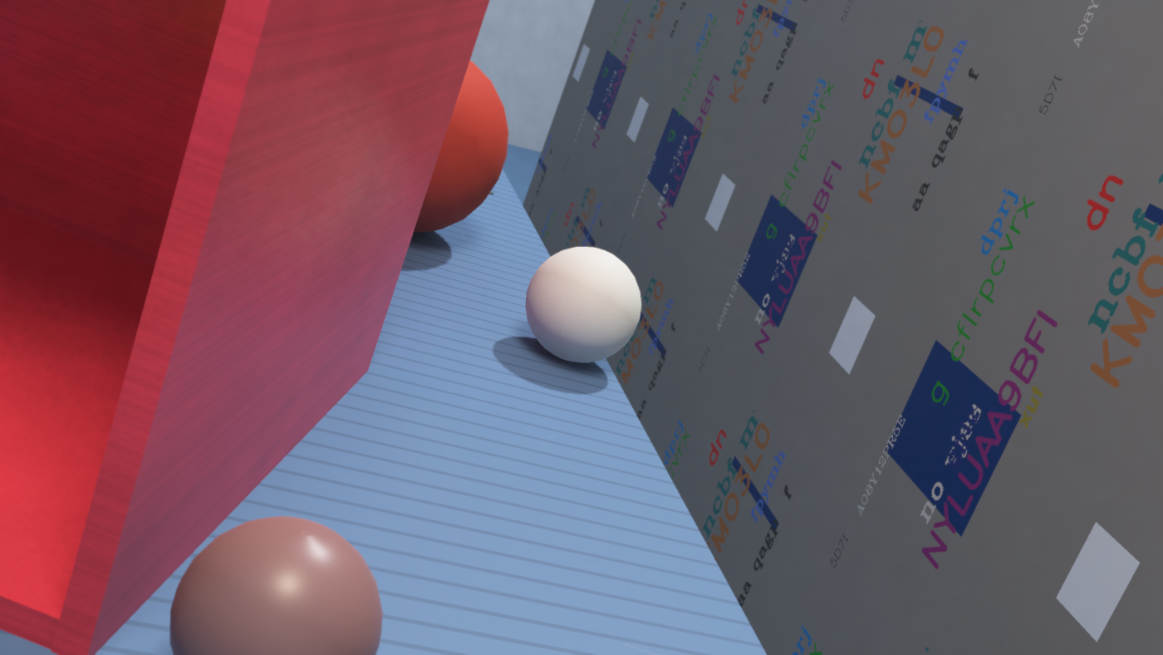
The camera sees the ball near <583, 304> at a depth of 45 centimeters.
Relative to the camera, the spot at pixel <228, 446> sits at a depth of 28 centimeters.
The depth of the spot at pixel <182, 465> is 25 centimeters.
